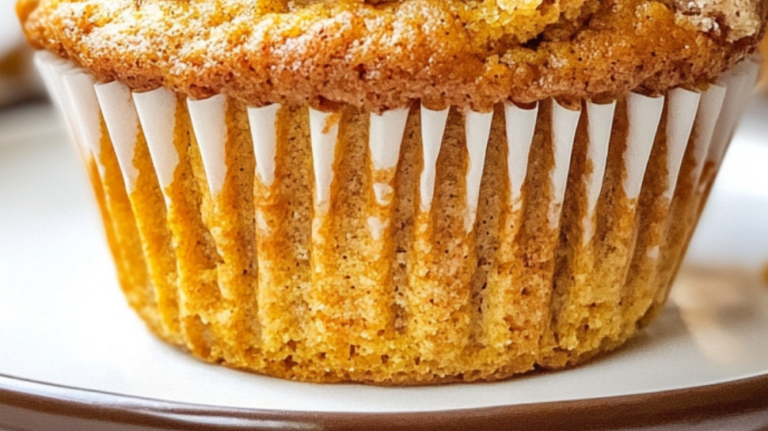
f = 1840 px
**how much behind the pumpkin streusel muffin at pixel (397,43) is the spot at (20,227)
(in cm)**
About 5.8 centimetres.

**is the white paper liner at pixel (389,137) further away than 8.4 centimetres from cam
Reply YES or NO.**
YES.

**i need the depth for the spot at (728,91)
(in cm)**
About 19.8 centimetres.

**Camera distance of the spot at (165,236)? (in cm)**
About 20.1 centimetres.

